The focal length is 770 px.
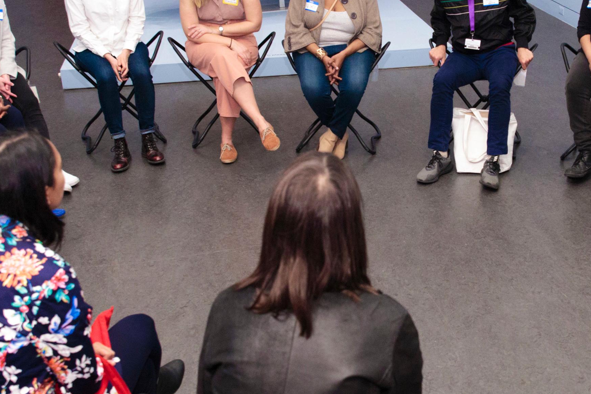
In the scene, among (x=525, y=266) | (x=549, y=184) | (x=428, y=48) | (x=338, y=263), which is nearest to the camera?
(x=338, y=263)

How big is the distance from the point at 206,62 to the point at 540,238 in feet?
7.51

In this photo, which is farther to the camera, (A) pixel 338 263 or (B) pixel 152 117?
(B) pixel 152 117

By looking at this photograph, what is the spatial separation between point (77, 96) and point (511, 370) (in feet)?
13.6

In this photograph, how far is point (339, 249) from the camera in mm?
1517

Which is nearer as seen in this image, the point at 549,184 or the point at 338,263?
the point at 338,263

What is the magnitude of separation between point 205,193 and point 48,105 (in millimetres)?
1974

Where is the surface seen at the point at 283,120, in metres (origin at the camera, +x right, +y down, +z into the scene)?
(-0.07, -0.52, 5.28)

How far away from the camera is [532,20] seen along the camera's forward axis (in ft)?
14.2

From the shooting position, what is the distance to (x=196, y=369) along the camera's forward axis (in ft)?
9.96

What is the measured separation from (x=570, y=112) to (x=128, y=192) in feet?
8.41

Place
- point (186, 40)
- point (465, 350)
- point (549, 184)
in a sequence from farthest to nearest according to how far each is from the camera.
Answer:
point (186, 40)
point (549, 184)
point (465, 350)

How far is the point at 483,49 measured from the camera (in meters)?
4.36

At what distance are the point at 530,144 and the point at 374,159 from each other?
1.01m

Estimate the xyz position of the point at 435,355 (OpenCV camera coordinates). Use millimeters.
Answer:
(539, 610, 2917)

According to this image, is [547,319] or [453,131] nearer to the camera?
[547,319]

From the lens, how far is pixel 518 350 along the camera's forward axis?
2914 mm

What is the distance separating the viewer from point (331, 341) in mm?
1441

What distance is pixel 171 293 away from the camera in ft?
11.3

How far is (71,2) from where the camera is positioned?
4647mm

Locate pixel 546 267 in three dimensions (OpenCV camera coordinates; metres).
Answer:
(1.16, 0.33, 3.44)

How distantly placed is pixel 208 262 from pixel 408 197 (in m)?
1.18

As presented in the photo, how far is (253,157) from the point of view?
189 inches
